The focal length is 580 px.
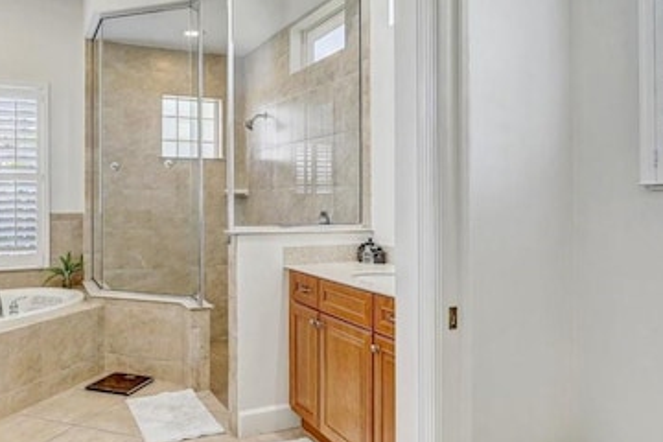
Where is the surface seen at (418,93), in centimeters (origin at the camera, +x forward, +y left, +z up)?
(157, -23, 35)

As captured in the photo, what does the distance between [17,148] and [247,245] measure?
2.71 metres

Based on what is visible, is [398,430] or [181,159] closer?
[398,430]

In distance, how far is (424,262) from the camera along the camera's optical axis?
1.57m

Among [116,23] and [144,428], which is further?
[116,23]

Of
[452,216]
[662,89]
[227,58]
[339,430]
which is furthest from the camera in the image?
[227,58]

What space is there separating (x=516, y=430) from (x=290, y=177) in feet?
6.74

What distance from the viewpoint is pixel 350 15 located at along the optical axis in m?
3.35

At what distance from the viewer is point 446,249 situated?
5.09 feet

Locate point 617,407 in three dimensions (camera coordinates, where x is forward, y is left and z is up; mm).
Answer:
(2078, -955, -628)

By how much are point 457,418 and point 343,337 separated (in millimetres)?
1007

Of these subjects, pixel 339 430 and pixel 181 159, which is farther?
pixel 181 159

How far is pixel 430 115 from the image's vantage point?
1544 millimetres

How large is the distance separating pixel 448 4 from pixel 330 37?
6.69 feet

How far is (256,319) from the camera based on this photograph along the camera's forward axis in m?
3.02

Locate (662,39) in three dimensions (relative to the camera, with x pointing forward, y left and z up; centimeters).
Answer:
(186, -101, 56)

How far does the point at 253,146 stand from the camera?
11.9 feet

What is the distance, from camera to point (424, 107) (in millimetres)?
1555

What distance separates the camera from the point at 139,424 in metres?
3.03

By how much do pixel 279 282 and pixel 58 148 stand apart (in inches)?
107

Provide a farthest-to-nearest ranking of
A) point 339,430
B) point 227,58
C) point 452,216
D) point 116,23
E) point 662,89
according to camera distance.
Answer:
point 116,23
point 227,58
point 339,430
point 662,89
point 452,216

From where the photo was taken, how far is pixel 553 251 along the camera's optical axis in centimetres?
213

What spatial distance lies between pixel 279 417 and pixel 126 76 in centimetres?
288
